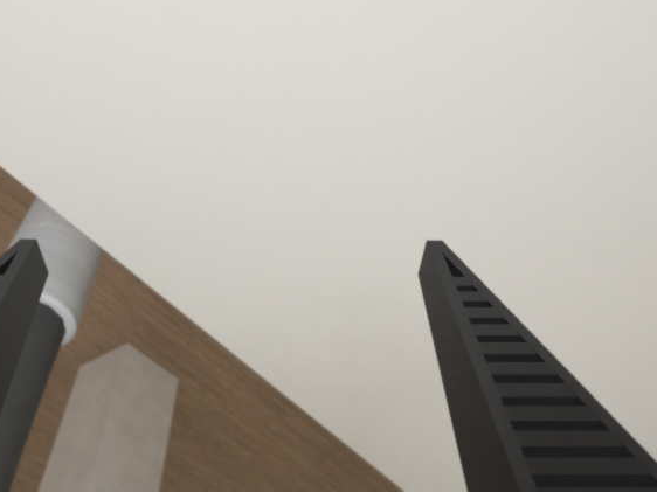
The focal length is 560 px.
the spot at (269,36) offset from gripper (L/R):
right 1 cm
remaining stroke from the fingertips to the spot at (269,36):
24 cm
the spot at (35,317) ahead of fingertips along the tool axis:
20 cm
measured fingertip distance to the spot at (517,104):
31 cm
